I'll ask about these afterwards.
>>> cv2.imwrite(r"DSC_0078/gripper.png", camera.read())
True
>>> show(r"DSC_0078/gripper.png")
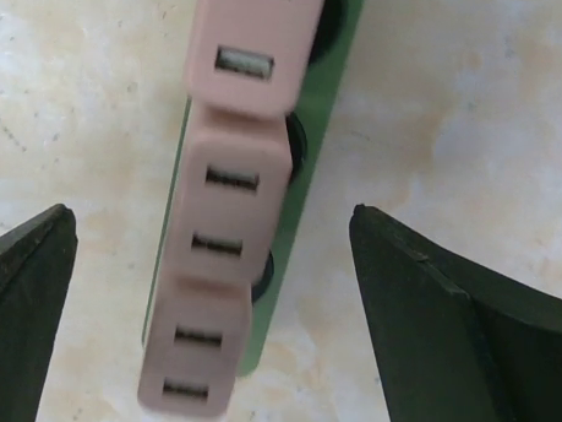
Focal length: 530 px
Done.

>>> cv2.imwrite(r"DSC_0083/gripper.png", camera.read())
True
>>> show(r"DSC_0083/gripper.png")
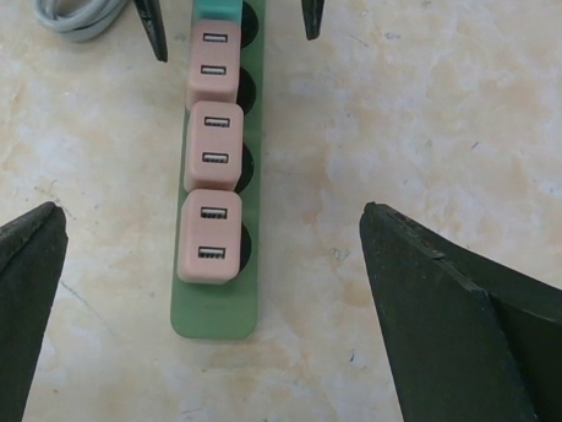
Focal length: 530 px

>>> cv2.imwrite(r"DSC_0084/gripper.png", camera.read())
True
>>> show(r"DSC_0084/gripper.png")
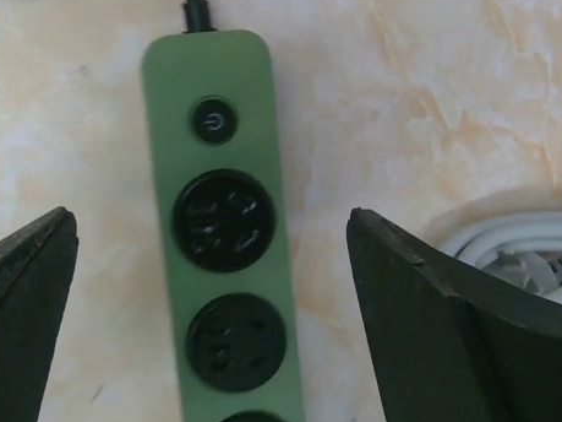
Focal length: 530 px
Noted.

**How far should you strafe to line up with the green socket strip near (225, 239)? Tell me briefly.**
Best guess: 0.2 cm right.

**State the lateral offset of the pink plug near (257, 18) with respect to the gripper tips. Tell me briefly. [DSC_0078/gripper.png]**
I'd say 1.0 cm right.

